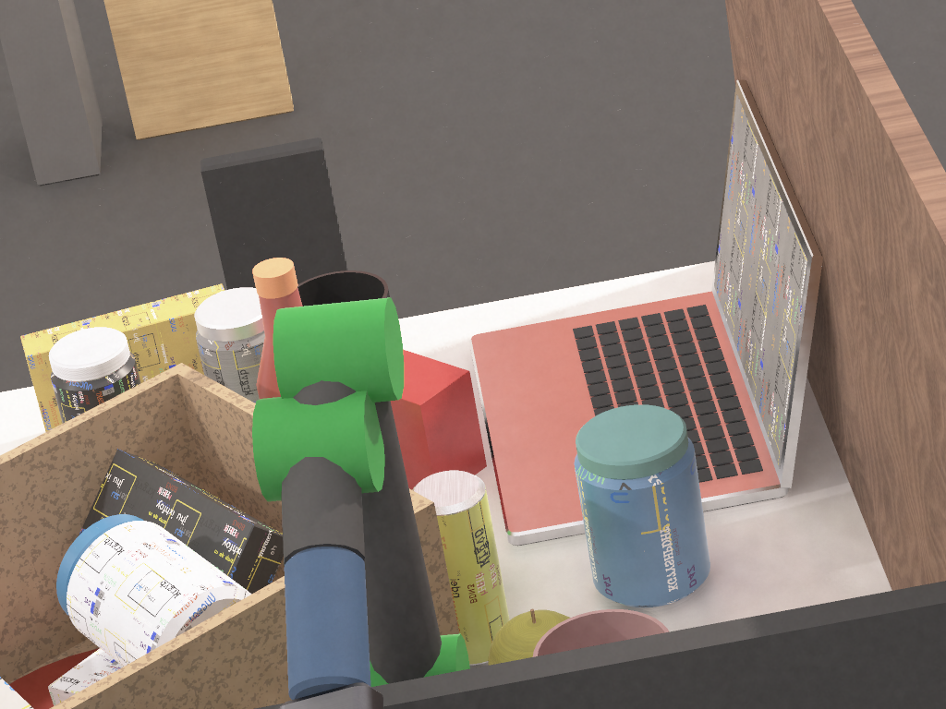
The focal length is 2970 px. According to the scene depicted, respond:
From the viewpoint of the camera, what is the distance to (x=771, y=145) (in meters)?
2.254

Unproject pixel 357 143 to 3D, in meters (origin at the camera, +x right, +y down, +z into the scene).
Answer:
(-0.182, -0.334, 4.696)

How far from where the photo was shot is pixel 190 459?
7.134 feet

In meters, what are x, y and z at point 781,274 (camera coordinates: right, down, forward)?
(0.227, -0.059, 2.189)

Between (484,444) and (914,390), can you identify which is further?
(484,444)

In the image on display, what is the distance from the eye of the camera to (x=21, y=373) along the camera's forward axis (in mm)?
4209

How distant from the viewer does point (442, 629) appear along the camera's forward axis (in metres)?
1.980

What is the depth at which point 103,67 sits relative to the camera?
511.9 centimetres

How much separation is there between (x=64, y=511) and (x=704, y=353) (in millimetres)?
549

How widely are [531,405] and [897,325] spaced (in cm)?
56.2

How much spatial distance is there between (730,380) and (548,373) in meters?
0.152

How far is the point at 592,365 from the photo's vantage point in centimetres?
237.5

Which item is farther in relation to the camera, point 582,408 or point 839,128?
point 582,408

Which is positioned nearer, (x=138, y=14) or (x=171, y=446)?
(x=171, y=446)

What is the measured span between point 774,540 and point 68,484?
0.509 metres

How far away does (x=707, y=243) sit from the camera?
422.8 cm

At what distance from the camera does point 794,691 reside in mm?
1626

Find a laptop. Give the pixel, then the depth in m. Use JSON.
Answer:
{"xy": [670, 359], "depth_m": 2.363}
